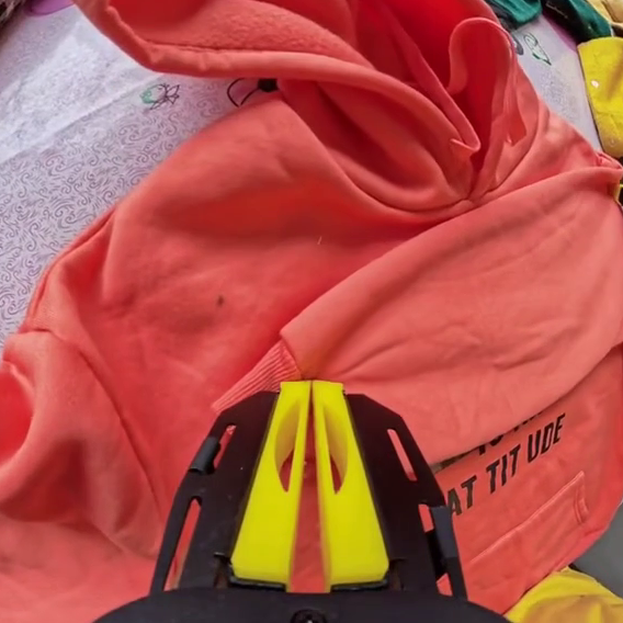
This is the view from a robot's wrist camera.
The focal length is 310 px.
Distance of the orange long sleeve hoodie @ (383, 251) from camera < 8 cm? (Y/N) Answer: N
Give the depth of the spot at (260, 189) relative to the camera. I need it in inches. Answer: 5.6 in
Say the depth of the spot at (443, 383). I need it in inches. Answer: 7.1 in
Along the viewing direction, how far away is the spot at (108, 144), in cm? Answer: 15.3 cm
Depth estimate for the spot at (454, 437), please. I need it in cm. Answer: 17.8 cm
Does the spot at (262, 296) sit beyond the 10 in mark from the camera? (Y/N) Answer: N
